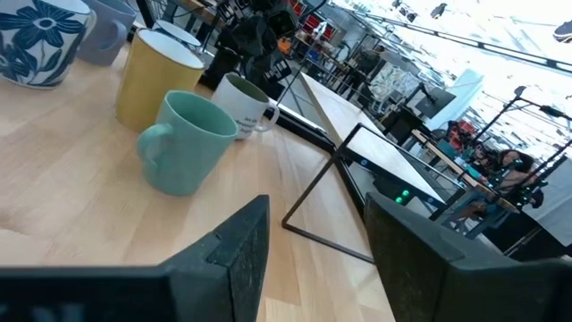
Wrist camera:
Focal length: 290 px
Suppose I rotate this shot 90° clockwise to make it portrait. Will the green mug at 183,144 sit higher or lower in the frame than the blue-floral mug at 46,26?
lower
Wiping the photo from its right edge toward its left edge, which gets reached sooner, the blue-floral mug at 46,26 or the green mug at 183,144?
the green mug
